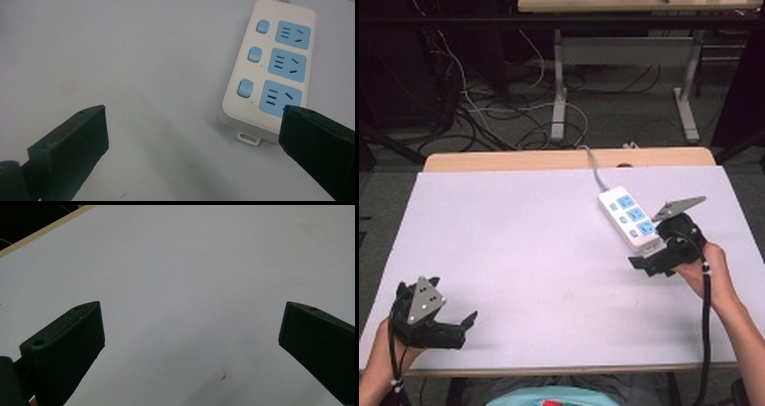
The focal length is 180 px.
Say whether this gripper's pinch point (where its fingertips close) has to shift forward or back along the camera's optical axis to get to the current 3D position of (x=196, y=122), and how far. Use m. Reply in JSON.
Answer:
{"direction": "forward", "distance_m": 0.075}

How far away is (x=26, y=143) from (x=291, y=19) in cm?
31.3

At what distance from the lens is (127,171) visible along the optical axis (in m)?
0.169

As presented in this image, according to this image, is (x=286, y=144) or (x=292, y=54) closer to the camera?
(x=286, y=144)

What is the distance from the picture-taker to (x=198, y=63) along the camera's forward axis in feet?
0.718

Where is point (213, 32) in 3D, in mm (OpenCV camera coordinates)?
(47, -90, 239)

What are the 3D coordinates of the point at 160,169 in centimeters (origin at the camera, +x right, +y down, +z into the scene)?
(-1.6, 6.4, 16.9)

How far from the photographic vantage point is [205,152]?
17.4 cm

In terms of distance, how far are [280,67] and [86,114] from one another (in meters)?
0.176

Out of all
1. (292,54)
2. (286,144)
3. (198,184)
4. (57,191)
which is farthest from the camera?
(292,54)

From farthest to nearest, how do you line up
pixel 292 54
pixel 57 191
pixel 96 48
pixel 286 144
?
pixel 96 48
pixel 292 54
pixel 286 144
pixel 57 191

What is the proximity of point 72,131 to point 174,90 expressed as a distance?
14.4 cm

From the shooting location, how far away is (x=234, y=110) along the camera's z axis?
0.161m

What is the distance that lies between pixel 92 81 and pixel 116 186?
0.119 metres

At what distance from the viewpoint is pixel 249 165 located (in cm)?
16.8

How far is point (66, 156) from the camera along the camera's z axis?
0.065 metres

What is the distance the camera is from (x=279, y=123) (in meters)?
0.155

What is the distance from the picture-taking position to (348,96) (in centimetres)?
19.4

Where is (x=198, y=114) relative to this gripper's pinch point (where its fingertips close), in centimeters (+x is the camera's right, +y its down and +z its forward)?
(1.3, 0.9, 7.8)

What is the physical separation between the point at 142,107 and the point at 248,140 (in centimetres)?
11.2

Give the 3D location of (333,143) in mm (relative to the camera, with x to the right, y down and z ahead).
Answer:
(58, 16, 67)

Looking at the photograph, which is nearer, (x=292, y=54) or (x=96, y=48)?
(x=292, y=54)

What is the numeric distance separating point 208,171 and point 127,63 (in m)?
0.151

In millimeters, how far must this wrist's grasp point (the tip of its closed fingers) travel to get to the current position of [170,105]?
85

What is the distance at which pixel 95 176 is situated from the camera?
16.8 centimetres

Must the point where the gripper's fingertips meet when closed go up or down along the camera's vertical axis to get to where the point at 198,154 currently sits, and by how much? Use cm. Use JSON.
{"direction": "down", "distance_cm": 4.5}

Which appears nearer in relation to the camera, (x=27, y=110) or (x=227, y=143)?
(x=227, y=143)
